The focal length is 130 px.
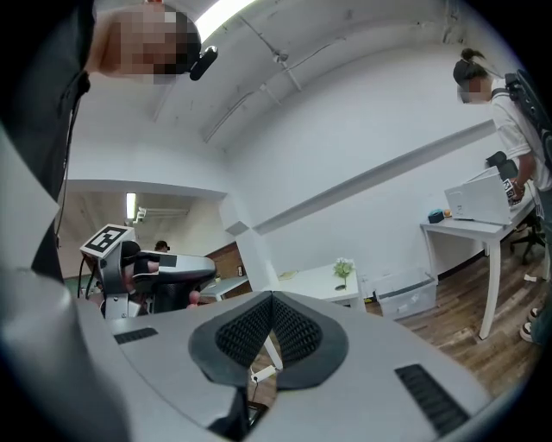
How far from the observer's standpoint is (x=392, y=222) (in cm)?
112.9

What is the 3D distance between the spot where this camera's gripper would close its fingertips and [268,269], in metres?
1.130

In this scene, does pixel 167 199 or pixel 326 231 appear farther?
pixel 167 199

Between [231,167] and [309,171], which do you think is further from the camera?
[231,167]

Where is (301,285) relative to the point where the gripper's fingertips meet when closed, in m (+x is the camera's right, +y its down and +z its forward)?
(0.205, 0.370, 0.804)

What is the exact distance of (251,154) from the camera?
1879 mm

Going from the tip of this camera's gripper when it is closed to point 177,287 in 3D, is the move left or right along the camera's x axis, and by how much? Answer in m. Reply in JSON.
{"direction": "left", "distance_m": 0.126}

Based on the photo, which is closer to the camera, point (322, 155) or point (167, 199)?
point (322, 155)

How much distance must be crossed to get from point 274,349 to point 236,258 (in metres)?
1.762

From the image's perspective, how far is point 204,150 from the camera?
181.8cm

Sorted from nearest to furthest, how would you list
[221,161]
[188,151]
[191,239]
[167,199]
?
[188,151] → [221,161] → [167,199] → [191,239]

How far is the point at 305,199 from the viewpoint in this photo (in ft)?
4.905

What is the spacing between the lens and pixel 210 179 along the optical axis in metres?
1.748

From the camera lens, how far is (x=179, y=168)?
4.568 ft

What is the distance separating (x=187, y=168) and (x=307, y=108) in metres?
1.799

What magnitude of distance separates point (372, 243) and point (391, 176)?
0.776 m

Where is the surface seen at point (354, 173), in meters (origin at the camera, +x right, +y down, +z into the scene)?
(0.840, -0.573, 1.185)

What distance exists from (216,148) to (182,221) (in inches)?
98.50

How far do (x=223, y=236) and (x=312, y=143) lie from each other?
2110 millimetres

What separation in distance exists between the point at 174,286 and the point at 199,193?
1.879m

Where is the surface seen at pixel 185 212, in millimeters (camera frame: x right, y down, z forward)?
(-2459, -417, 3184)

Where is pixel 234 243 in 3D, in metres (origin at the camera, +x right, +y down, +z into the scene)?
(-0.773, 0.306, 2.439)

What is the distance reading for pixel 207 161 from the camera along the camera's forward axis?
180.2 cm

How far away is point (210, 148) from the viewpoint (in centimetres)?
194.2

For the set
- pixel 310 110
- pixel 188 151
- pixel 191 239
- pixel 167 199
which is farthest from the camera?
pixel 191 239

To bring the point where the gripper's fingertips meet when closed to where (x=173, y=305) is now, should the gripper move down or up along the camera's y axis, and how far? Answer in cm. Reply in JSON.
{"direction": "down", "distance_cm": 5.4}

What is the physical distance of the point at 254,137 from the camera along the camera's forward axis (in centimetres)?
183.3
